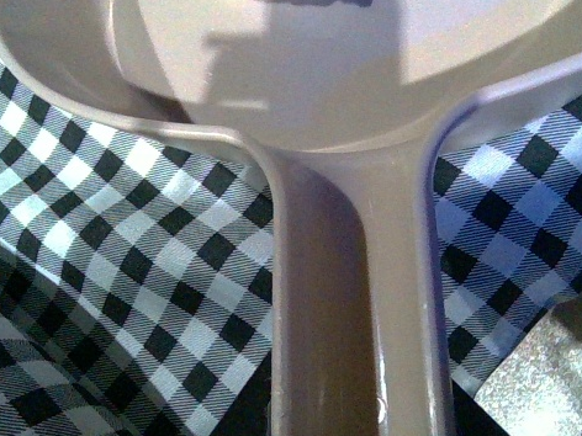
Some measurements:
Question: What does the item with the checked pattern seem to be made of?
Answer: Woven fabric

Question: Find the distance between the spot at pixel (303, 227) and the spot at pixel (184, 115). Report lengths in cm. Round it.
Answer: 10 cm

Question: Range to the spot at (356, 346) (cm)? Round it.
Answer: 8 cm

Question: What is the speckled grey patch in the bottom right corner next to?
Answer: The checked cloth

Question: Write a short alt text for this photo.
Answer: Pale, glossy object above checked cloth

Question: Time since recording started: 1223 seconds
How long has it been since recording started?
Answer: 1223 seconds

